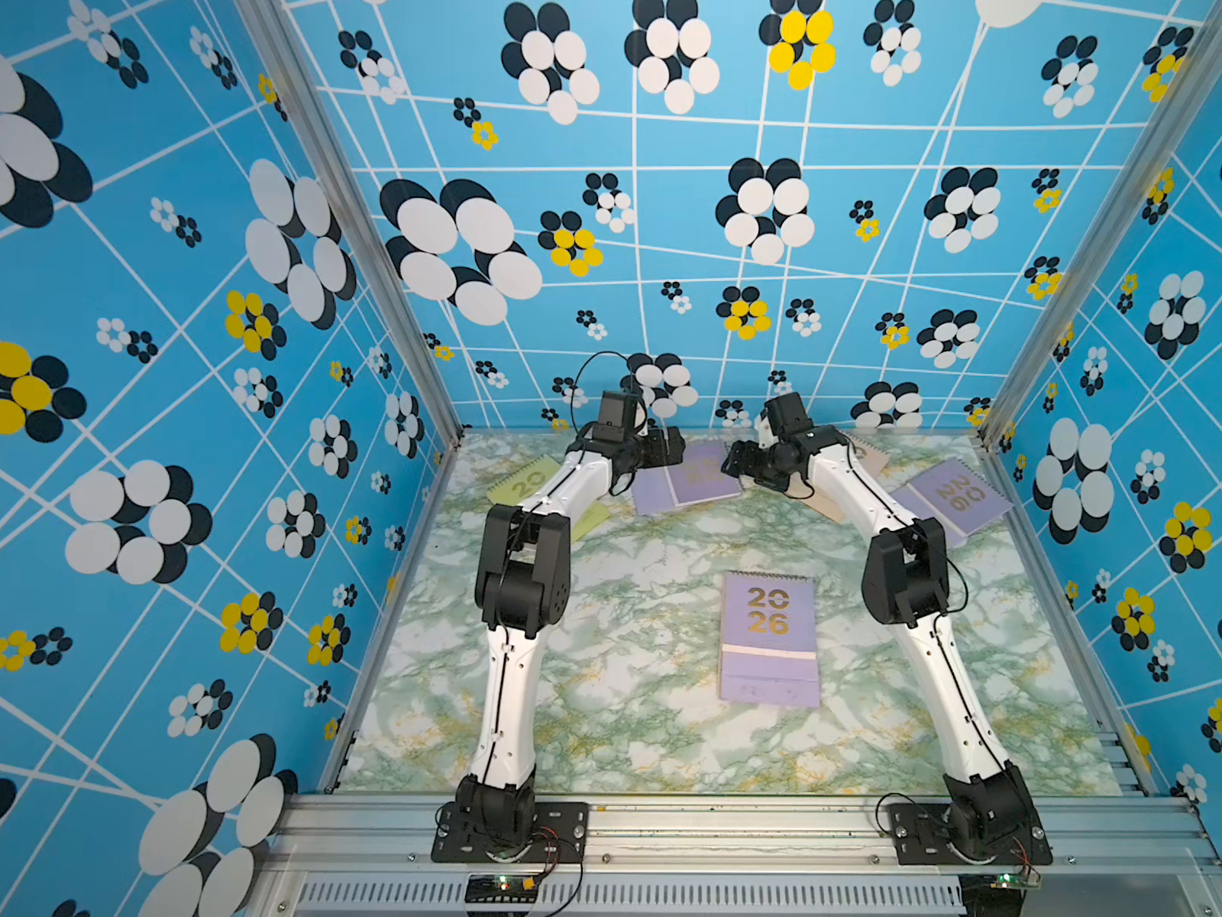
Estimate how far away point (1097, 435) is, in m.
0.956
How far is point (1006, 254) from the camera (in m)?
0.961
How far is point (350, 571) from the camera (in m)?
0.921
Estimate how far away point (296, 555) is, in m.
0.791
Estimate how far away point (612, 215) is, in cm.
91.3
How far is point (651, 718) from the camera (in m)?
0.853
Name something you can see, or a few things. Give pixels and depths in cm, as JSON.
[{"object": "aluminium front rail", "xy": [325, 854], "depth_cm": 74.7}]
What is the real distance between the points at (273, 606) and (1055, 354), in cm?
134.3
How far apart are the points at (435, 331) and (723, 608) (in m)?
0.747
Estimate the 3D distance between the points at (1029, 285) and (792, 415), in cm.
50.5
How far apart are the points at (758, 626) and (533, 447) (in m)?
0.615
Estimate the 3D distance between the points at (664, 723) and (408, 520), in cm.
64.8
